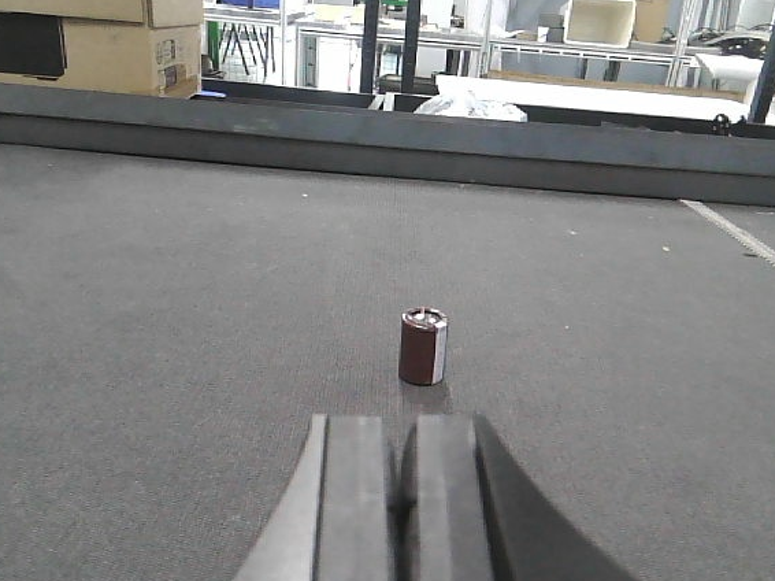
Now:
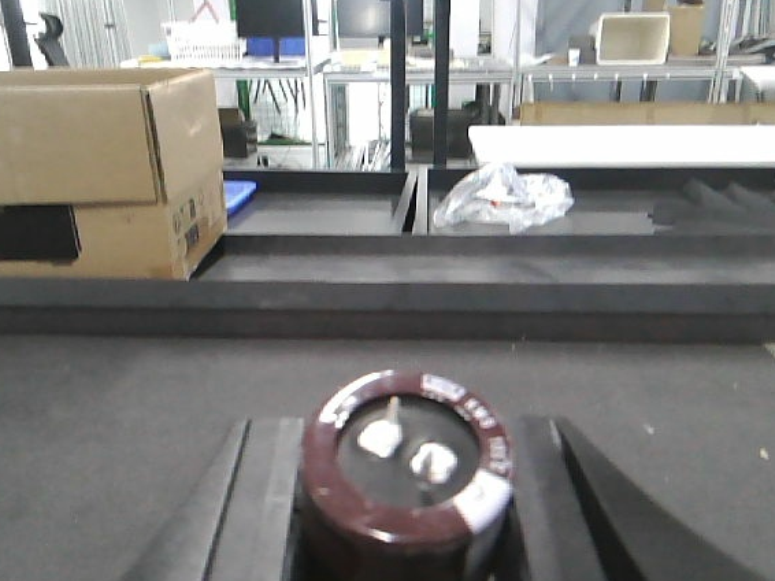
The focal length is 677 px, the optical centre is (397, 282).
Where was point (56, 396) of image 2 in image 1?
[40, 178]
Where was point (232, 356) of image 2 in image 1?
[205, 171]
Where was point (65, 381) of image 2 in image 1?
[47, 170]
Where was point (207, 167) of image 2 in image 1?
[189, 17]
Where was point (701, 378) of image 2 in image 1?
[622, 212]
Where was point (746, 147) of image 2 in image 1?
[692, 107]
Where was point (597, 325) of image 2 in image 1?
[538, 172]
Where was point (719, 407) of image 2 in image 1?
[634, 227]
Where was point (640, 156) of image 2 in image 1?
[594, 105]
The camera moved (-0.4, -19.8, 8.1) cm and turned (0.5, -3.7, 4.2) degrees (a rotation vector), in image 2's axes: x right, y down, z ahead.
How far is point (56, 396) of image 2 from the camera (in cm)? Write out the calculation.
Match in image 1: (40, 178)
Lens distortion: small
With the camera's turn undone = (40, 178) rotated by (-0.5, 3.7, -4.2) degrees = (88, 211)
Disparity in y = 211 - 396 = -185 px
Pixels from centre = 211 - 282 = -71 px
Depth = (focal length × move down - pixels from centre × move ahead) / disparity = (677 × (-19.8) - (-71) × 8.1) / (-185) = (-13404.6 - (-575.1)) / (-185) = -12829.5 / (-185) = 69.3 cm
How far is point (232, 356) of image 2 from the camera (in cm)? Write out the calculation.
Match in image 1: (205, 171)
Lens distortion: small
With the camera's turn undone = (205, 171) rotated by (-0.5, 3.7, -4.2) degrees = (244, 191)
Disparity in y = 191 - 356 = -165 px
Pixels from centre = 191 - 282 = -91 px
Depth = (focal length × move down - pixels from centre × move ahead) / disparity = (677 × (-19.8) - (-91) × 8.1) / (-165) = (-13404.6 - (-737.1)) / (-165) = -12667.5 / (-165) = 76.8 cm
